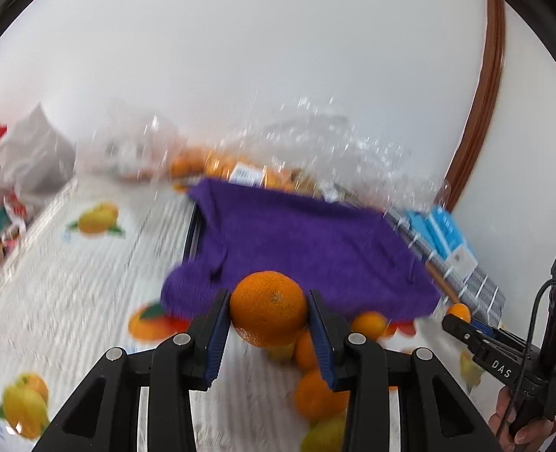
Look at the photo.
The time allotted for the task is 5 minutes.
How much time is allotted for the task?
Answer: The time allotted for the task is 5 minutes.
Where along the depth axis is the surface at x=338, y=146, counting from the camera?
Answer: Roughly 0.477 m.
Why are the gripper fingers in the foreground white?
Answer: They are black, not white.
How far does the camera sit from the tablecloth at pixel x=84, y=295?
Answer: The depth is 0.154 m.
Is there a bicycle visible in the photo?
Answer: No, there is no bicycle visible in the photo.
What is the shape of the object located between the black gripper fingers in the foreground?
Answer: The object is round.
